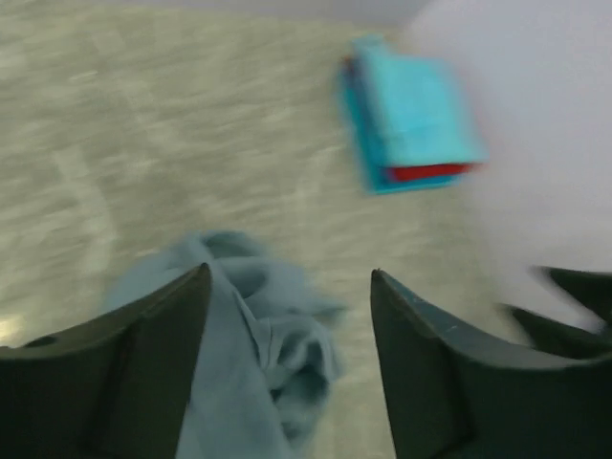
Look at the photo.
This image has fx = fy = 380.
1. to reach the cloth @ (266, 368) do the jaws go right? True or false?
false
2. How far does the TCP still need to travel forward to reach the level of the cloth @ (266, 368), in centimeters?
5.5 cm
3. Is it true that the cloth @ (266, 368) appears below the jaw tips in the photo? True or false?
true
